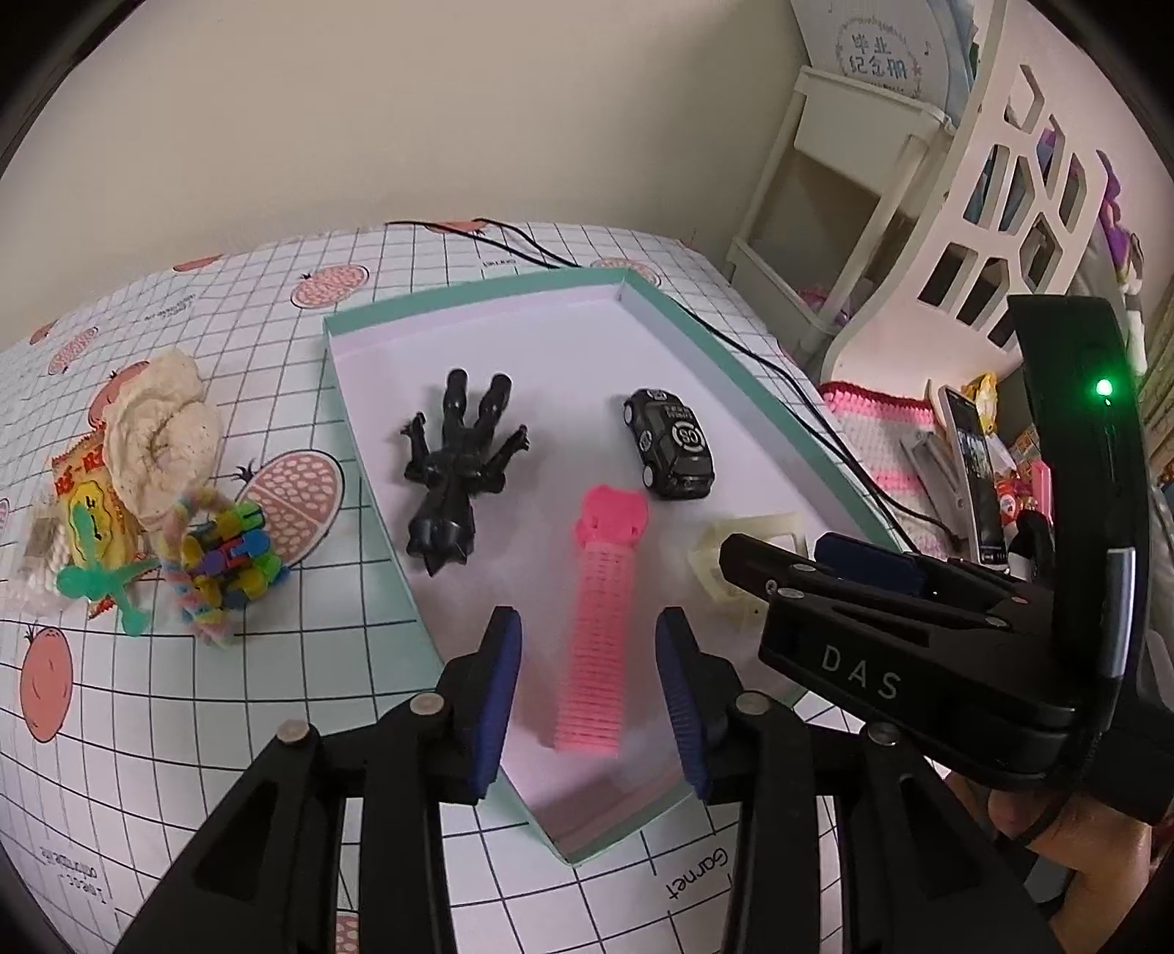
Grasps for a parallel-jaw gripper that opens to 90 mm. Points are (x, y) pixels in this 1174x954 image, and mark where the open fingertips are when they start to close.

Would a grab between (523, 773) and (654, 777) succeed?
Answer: No

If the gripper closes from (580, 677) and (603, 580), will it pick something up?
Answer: No

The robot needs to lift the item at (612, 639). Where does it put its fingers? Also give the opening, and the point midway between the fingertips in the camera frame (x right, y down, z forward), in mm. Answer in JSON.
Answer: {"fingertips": [[539, 619], [643, 633]], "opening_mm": 44, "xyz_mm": [3, 49, 177]}

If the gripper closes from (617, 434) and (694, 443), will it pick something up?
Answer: Yes

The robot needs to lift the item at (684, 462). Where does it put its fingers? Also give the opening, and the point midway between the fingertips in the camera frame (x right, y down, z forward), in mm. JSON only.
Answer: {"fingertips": [[619, 394], [701, 517]], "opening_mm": 89, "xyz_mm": [39, -29, 239]}

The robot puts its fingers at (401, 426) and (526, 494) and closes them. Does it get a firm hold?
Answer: Yes

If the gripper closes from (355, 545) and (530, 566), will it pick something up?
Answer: No

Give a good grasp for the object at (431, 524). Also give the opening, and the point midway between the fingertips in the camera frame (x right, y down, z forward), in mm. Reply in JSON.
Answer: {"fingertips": [[395, 440], [517, 507]], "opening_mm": 72, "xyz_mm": [-62, -16, 205]}

